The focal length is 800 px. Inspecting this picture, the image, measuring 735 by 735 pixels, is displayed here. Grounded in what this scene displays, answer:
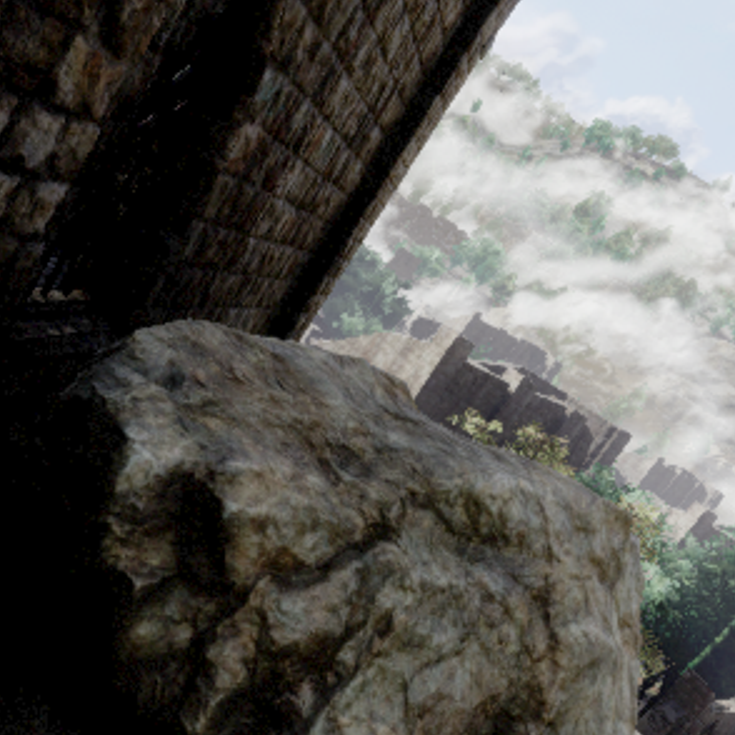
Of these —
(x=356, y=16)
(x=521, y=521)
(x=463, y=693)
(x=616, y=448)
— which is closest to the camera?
(x=463, y=693)

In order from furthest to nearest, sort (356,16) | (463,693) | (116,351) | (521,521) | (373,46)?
1. (373,46)
2. (356,16)
3. (521,521)
4. (463,693)
5. (116,351)

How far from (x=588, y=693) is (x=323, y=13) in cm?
583

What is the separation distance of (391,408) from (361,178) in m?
6.74

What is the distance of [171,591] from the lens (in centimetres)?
340

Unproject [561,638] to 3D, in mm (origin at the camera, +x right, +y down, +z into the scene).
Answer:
(1314, 1942, 6000)

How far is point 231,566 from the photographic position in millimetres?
3515

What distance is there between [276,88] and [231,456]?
4.30 metres

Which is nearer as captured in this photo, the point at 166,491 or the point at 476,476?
the point at 166,491

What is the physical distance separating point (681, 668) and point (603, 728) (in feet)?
138

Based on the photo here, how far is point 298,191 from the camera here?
9.26 m

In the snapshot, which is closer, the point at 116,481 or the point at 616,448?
the point at 116,481

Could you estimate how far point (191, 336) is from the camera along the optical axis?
4164mm

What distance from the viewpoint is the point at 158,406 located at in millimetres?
3505

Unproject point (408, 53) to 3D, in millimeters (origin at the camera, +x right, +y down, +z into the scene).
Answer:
(404, -3803, 9969)

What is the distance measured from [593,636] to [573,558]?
582 mm

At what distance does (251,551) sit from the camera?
3.55 meters

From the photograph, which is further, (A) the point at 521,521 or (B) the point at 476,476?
(A) the point at 521,521

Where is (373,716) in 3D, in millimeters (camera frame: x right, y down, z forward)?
(-3, 1781, 4119)

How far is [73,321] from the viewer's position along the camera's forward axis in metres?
6.21

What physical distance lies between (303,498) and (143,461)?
979mm

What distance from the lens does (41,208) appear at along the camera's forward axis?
378 centimetres

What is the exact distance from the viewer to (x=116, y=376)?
11.6ft
